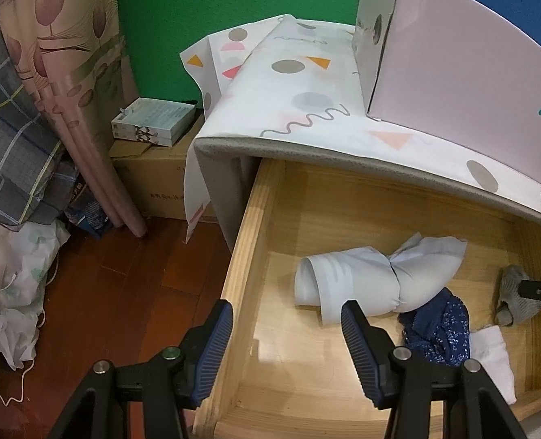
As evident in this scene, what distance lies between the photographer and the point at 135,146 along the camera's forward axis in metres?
0.495

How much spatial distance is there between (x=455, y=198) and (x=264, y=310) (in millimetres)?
302

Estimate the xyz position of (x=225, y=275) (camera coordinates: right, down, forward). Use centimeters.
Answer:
(-10.8, 13.0, 57.2)

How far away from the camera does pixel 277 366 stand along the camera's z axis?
19.5 centimetres

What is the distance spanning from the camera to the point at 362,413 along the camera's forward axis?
16.5cm

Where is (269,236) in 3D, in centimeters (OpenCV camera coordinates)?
(-0.1, 1.7, 25.1)

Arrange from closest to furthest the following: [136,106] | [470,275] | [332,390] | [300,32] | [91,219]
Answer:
1. [332,390]
2. [470,275]
3. [300,32]
4. [136,106]
5. [91,219]

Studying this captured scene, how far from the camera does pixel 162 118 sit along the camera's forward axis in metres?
0.496

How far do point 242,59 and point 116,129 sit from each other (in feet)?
1.163

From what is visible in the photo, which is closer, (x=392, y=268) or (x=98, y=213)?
(x=392, y=268)

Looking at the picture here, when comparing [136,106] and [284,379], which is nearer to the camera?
[284,379]

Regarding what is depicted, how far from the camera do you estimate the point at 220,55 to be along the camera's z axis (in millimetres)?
331

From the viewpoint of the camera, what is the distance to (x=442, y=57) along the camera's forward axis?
103 millimetres

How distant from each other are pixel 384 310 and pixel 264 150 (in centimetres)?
15.9

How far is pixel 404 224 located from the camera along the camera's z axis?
274 millimetres

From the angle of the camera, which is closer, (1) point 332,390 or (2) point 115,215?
(1) point 332,390

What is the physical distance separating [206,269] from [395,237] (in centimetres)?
44.8

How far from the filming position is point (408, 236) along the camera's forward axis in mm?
265

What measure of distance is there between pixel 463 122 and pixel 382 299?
157 mm

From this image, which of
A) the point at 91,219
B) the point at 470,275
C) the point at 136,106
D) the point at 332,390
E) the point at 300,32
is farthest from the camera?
the point at 91,219

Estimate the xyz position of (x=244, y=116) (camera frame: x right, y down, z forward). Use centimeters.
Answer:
(-1.8, -6.9, 15.8)

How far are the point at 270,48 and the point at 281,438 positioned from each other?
349 millimetres

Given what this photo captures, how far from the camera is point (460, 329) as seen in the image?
0.169 metres
